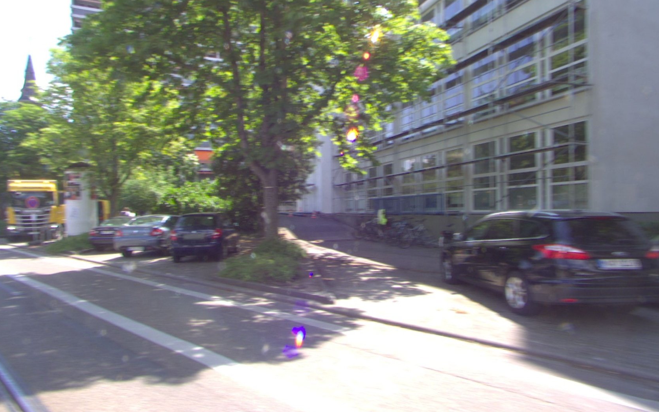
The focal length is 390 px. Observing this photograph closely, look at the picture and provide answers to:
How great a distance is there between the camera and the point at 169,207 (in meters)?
24.3

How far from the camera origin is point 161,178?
28.2 metres

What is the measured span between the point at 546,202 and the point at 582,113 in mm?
2933

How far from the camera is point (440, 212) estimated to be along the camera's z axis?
728 inches

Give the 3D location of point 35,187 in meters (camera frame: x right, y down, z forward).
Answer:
(-18.20, -1.09, 23.59)

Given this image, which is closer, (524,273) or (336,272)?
(524,273)

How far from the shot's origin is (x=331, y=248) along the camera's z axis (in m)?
15.2

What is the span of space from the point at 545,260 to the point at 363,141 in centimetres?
855

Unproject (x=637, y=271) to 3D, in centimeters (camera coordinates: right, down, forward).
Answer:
(393, 81, 499)

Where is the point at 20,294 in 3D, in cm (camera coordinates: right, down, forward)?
(-593, 163, 729)

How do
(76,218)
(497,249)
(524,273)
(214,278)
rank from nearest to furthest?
(524,273) < (497,249) < (214,278) < (76,218)

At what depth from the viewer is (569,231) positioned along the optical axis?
525 cm

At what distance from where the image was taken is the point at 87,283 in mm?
8509

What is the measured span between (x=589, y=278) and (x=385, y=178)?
16898 millimetres

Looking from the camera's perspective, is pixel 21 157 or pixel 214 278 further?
pixel 21 157

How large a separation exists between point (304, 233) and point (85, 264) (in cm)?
1095

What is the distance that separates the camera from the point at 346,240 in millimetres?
18029

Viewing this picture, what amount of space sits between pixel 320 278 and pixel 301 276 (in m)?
0.45

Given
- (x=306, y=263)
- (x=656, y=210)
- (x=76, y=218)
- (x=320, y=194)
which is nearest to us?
(x=306, y=263)

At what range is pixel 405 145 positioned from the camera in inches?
836

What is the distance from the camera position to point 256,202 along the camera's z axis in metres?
21.2

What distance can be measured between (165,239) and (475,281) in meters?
10.5

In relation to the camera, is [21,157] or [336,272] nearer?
[336,272]
